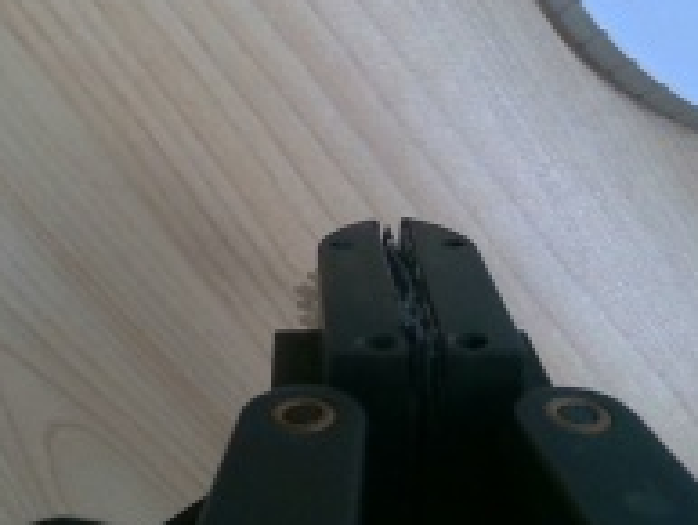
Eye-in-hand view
1. which is deeper point x=580, y=88 or point x=450, y=447
Reply in plain English.
Of point x=580, y=88 and point x=450, y=447, the camera is farther from point x=580, y=88.
2. How far away does point x=370, y=305 sit from the point where this was shot? Reply in plain English.
In this image, the depth of point x=370, y=305 is roughly 4 inches.
3. What's the length of the vector from point x=580, y=88 to point x=258, y=385? Reply in plain English.
The real-world distance between point x=580, y=88 and point x=258, y=385 is approximately 5 inches.
4. Can you tell how far point x=627, y=421 is from the camera? Reply in plain English.
In this image, the depth of point x=627, y=421 is roughly 3 inches.
5. How far is point x=215, y=16 to point x=370, y=305? Reply in plain English.
Measured point to point, point x=215, y=16 and point x=370, y=305 are 5 inches apart.
